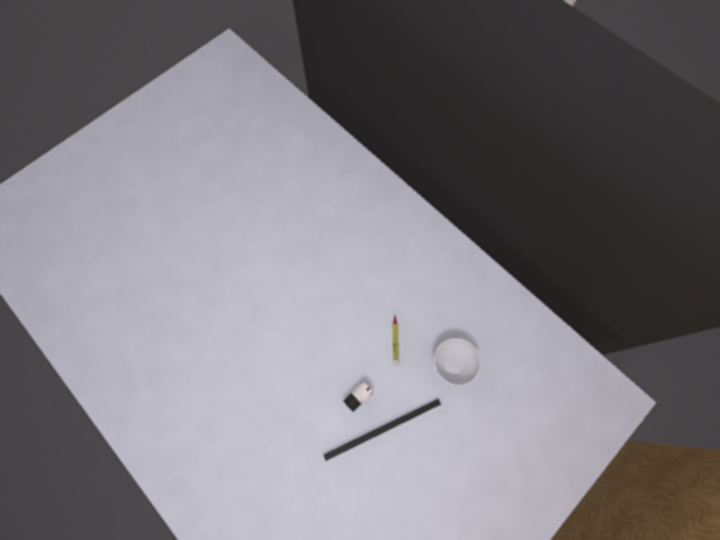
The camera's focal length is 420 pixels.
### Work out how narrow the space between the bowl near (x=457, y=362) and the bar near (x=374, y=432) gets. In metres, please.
0.042

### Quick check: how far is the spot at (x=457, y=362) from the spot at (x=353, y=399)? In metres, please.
0.249

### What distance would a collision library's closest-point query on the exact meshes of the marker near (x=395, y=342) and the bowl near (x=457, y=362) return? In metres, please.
0.078

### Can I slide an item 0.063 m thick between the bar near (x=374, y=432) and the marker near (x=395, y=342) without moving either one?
Yes.

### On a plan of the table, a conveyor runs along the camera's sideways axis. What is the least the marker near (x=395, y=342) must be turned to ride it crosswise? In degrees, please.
1

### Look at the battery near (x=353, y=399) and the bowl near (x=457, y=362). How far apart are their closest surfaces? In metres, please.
0.143

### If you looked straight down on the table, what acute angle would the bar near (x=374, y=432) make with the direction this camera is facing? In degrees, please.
66

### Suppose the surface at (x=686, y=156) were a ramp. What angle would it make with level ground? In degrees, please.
90

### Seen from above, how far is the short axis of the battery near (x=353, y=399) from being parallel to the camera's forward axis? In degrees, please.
44

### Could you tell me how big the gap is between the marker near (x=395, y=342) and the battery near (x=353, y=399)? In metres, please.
0.074

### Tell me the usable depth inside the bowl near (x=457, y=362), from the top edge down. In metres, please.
0.041

